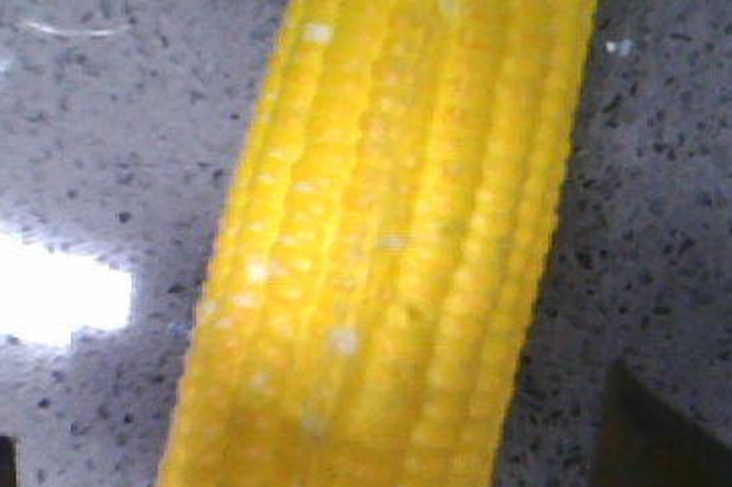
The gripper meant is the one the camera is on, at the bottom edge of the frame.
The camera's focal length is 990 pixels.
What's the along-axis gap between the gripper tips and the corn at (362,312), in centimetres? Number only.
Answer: 2.5
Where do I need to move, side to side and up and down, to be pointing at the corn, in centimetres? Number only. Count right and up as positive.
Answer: [0.8, 0.8]
